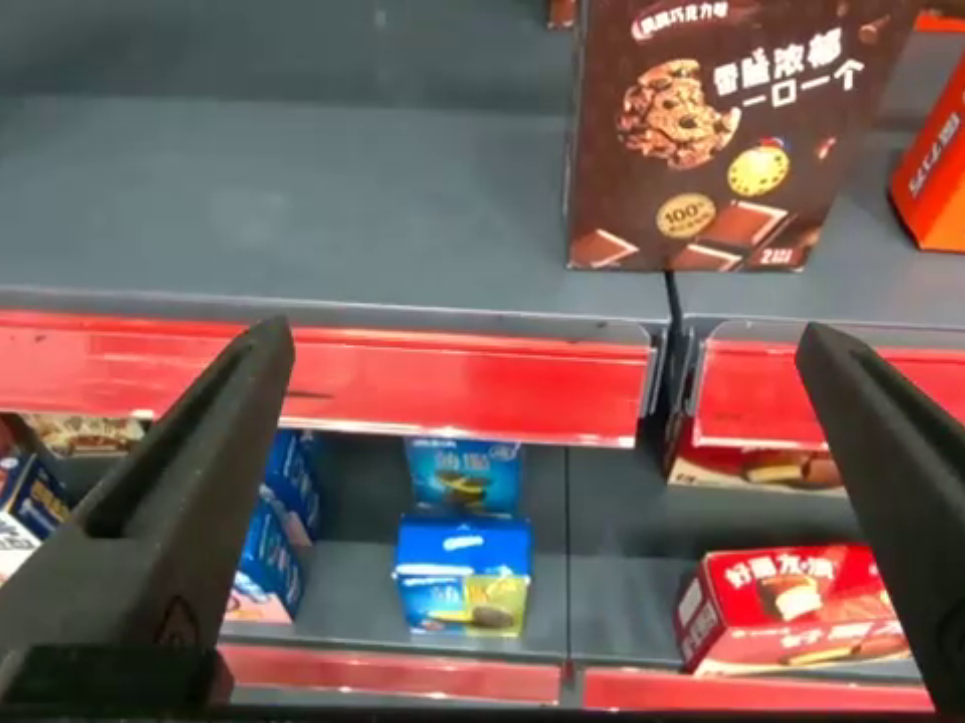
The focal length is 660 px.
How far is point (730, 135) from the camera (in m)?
0.20
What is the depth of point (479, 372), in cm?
23.5
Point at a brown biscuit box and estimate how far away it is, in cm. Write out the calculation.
Pixel: (732, 89)
Opposite edges: (573, 135), (859, 135)
Span in the image = 859 − 573 = 286 px
Physical span ≈ 8.9 cm
Distance = focal length × physical span ÷ span in the image = 660 × 8.9 ÷ 286 = 20.5 cm
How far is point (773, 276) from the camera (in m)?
0.24
